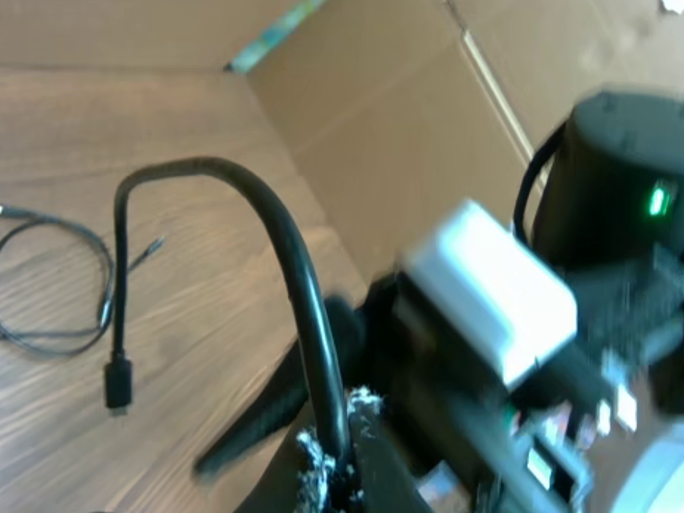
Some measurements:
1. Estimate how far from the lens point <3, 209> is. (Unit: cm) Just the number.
55.8
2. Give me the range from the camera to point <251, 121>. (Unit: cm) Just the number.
101.8
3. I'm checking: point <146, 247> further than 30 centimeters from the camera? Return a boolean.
True
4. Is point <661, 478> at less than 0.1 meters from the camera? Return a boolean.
False
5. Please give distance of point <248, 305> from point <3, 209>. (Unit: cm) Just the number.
36.6
